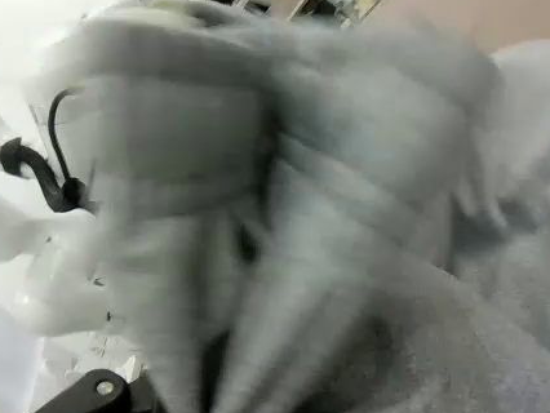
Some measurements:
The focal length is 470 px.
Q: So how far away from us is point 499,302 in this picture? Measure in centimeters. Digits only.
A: 24.9
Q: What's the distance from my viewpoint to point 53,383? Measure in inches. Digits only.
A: 36.9
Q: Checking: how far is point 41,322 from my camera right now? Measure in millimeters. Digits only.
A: 667
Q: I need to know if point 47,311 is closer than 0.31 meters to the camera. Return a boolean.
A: False
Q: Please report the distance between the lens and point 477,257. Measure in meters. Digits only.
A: 0.284
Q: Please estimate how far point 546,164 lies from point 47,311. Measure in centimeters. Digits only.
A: 70.0
